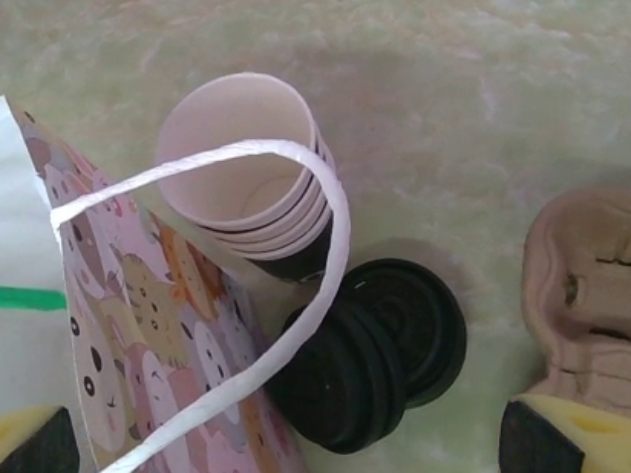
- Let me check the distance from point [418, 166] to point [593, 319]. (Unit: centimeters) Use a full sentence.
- The 3D distance between point [418, 166] and point [593, 319] comes to 15.8 cm.
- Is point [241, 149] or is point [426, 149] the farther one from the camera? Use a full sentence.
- Comparing how far point [241, 149] and point [426, 149] are from the camera, the farther is point [426, 149].
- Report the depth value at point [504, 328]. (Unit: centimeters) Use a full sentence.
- From the lens, point [504, 328] is about 40.0 cm away.
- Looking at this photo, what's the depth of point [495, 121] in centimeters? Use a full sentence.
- The distance between the lens and point [495, 121] is 45.2 cm.
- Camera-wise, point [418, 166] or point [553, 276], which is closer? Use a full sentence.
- Between point [418, 166] and point [553, 276], the one that comes first in depth is point [553, 276].
